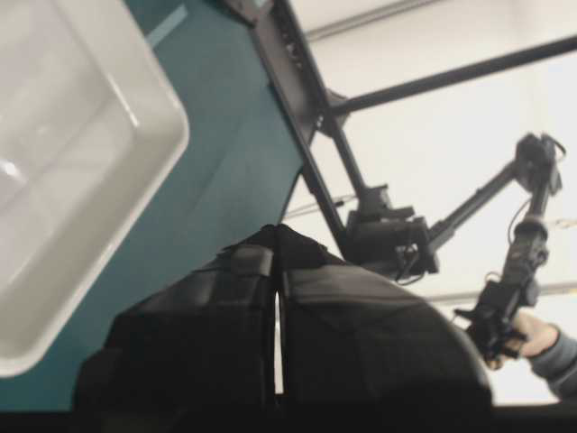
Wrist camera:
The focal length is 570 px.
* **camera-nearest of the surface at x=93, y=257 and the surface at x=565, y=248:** surface at x=93, y=257
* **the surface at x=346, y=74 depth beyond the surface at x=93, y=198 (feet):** 3.1
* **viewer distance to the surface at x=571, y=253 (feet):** 4.6
